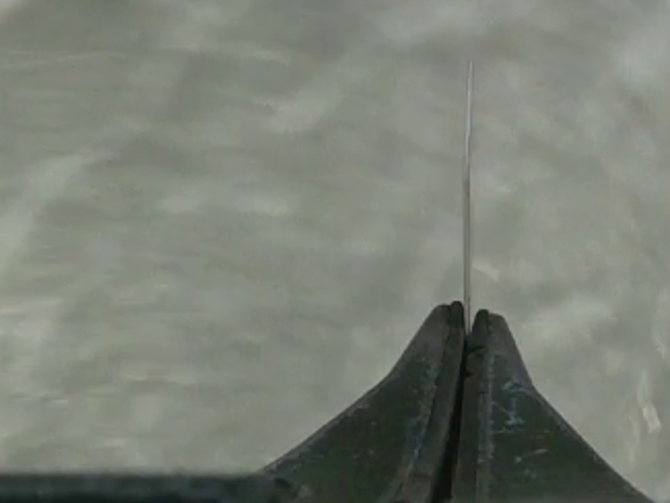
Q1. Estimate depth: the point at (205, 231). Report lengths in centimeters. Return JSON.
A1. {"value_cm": 32.6}

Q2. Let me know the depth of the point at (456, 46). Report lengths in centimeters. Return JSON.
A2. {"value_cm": 33.4}

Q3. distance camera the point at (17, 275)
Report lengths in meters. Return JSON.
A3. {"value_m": 0.311}

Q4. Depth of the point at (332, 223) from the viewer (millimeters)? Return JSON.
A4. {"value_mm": 339}

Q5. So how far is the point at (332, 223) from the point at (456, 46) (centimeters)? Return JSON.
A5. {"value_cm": 8.2}

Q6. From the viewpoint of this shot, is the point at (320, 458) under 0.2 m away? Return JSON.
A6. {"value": true}

